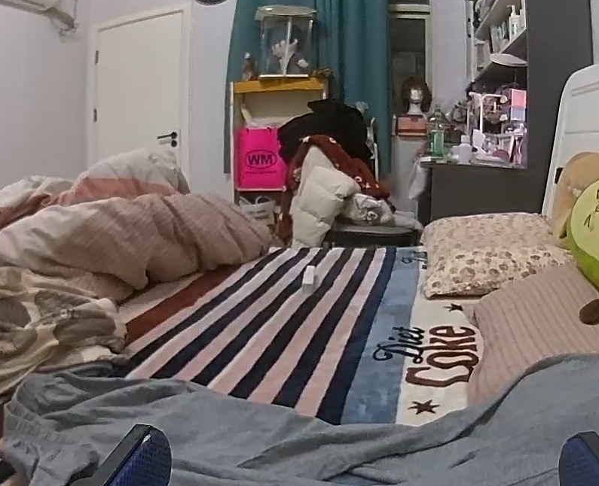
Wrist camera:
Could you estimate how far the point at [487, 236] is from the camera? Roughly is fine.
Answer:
4 ft
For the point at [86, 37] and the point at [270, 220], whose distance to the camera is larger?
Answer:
the point at [86, 37]
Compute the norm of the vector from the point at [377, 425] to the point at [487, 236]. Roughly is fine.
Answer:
3 ft
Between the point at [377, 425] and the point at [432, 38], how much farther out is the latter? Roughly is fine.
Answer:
8 ft
